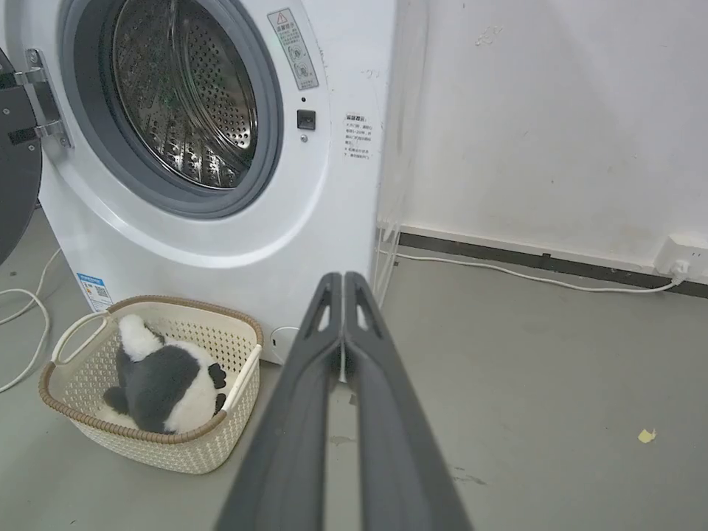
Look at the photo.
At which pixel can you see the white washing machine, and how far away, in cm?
(277, 243), 52 cm
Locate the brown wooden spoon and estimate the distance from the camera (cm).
not in this picture
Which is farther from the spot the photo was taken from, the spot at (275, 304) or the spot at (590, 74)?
the spot at (590, 74)
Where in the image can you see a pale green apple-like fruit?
pale green apple-like fruit not found
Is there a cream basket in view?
yep
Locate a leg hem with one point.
can't see any leg hem
